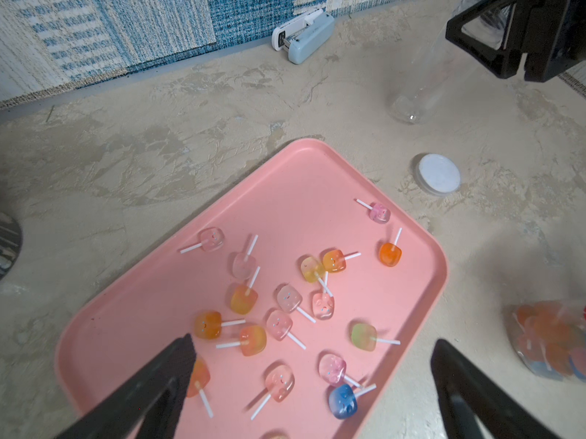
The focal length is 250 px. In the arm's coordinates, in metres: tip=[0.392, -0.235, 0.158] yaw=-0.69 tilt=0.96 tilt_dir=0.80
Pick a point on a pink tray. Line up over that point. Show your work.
Pink tray: pixel (305, 183)
Where the gripper would land: (295, 351)
Gap right in the image ≈ 0.005 m
Gap up in the image ≈ 0.160 m
Image right, in the arm's axes = (cos(yaw), sin(yaw)) = (cos(-0.69), sin(-0.69)) = (0.771, -0.637)
Image up, in the arm's axes = (-sin(yaw), cos(yaw)) = (0.637, 0.771)
Move = gap right · image right + gap up · image up = 0.005 · (0.771, -0.637) + 0.160 · (0.637, 0.771) = (0.106, 0.120) m
Goal = tip + move = (0.392, -0.235) + (0.106, 0.120) = (0.498, -0.115) m
Length of the move = √(0.106² + 0.120²) = 0.160 m
Lined up before moving (within 0.02 m)? 0.160 ≥ 0.02, so no
